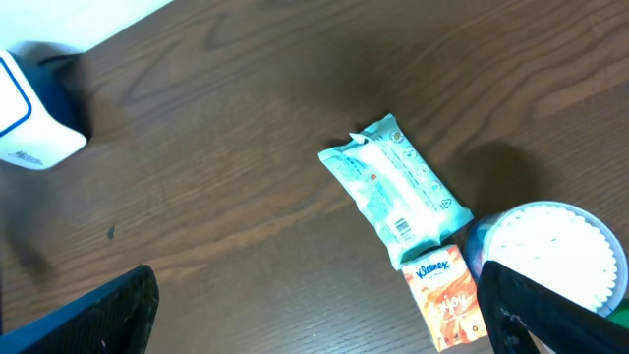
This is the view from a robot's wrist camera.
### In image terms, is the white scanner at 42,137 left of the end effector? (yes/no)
yes

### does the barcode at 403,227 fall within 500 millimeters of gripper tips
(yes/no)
yes

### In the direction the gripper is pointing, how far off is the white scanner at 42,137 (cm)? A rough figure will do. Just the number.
29

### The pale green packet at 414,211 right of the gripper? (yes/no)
yes

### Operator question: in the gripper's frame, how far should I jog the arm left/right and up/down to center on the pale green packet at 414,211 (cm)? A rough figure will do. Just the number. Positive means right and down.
9, 8

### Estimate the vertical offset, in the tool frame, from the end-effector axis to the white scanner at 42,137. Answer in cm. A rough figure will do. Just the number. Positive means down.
4

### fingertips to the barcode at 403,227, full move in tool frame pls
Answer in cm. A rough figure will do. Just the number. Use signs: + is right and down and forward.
8, 9, 18

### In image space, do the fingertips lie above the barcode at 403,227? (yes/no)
no

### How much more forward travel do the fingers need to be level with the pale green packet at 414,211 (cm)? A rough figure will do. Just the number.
18

